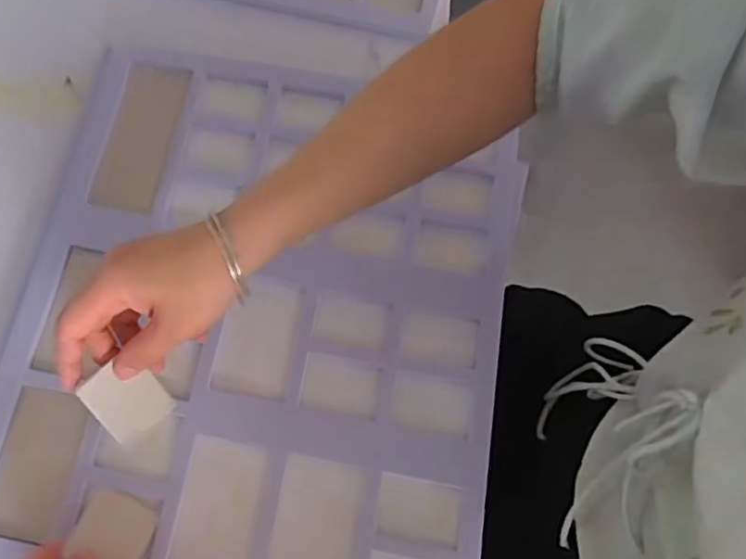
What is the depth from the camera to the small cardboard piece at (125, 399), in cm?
39.3
